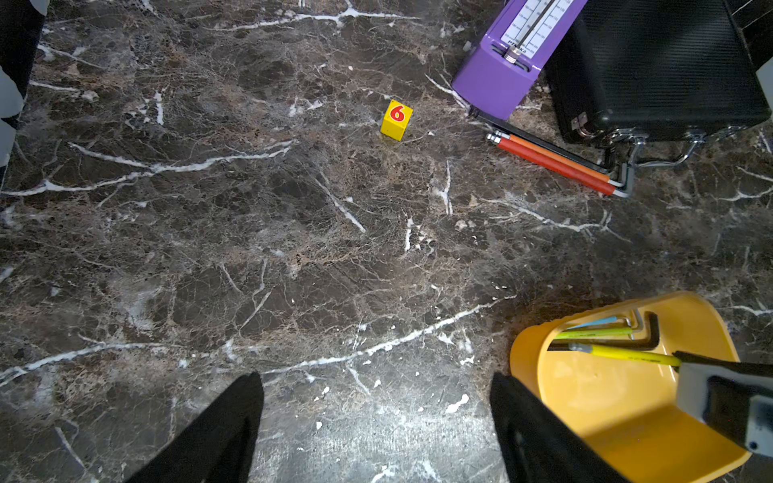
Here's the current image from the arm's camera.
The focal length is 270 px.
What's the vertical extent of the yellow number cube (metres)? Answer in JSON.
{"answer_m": 0.026}
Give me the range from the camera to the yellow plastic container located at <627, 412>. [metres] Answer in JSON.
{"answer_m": 0.327}
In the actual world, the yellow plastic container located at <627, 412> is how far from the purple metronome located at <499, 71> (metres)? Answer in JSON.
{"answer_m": 0.418}
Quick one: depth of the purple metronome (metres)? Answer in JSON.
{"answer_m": 0.336}
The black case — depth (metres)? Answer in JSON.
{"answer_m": 0.369}
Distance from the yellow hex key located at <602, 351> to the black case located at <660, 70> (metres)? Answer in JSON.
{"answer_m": 0.365}
